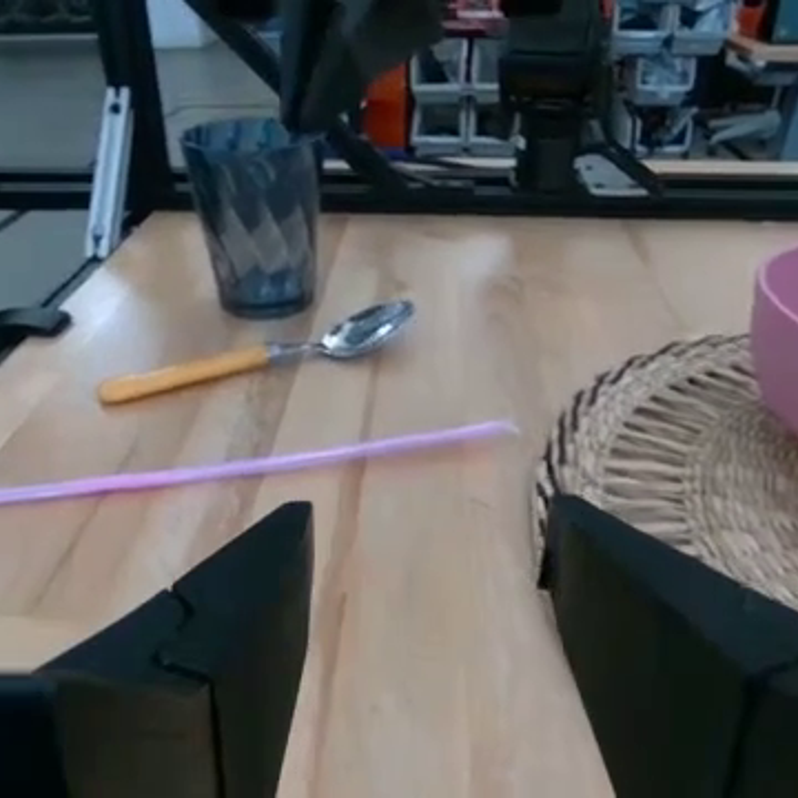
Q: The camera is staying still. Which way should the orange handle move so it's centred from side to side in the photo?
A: right
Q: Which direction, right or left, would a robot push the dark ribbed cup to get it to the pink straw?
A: left
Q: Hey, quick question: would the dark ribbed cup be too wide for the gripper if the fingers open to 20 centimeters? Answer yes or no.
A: no
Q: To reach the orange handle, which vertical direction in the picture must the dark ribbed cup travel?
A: down
